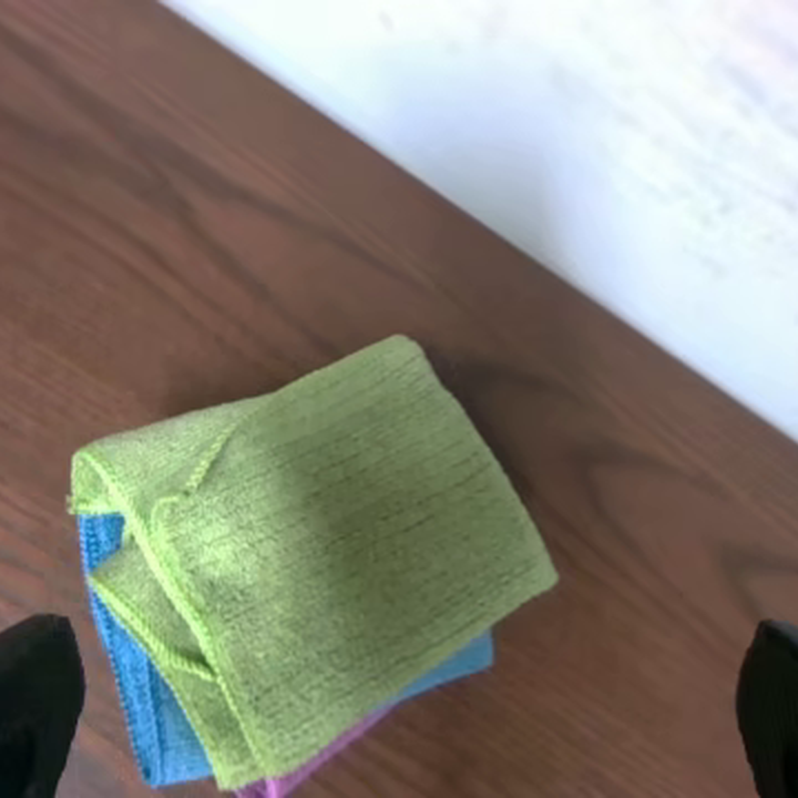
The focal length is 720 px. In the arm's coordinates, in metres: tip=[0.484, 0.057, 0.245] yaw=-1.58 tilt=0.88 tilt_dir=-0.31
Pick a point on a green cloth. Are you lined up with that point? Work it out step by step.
Green cloth: at (333, 550)
Spot straight below the gripper: (235, 667)
Error right in the picture ~ 0.032 m
Error up in the picture ~ 0.040 m
Picture right, in the arm's axes = (cos(yaw), sin(yaw)) = (cos(-1.58), sin(-1.58)) = (-0.009, -1.000)
Picture up, in the arm's axes = (-sin(yaw), cos(yaw)) = (1.000, -0.009)
Move = error right * picture right + error up * picture up = 0.032 * (-0.009, -1.000) + 0.040 * (1.000, -0.009) = (0.040, -0.032) m
New position = tip + move = (0.484, 0.057) + (0.040, -0.032) = (0.524, 0.025) m
Distance to move = sqrt(0.040**2 + (-0.032)**2) = 0.051 m
Lined up (within 0.02 m)? 0.051 >= 0.02, so no
